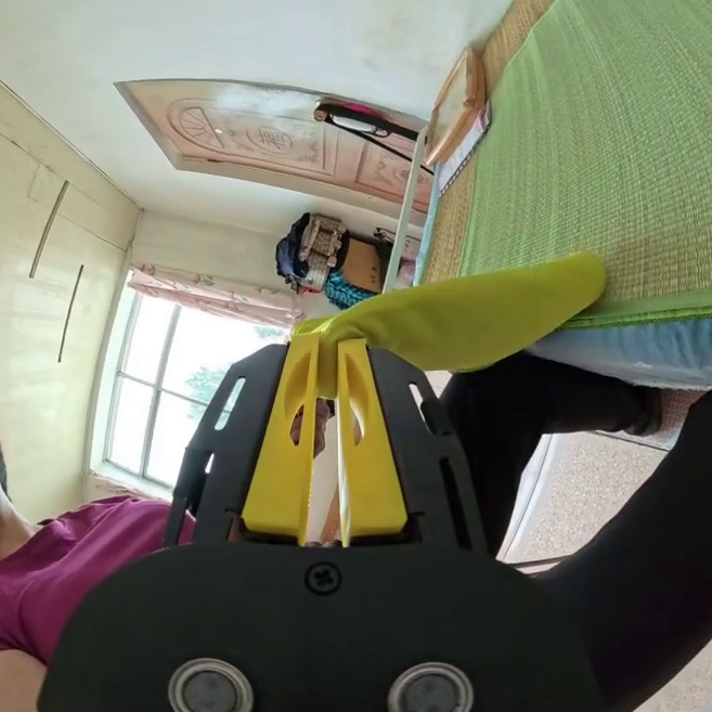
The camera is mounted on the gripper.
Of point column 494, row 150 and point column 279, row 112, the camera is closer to point column 494, row 150.
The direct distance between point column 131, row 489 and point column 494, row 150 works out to 5.37 metres.
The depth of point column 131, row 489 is 3.52 metres.
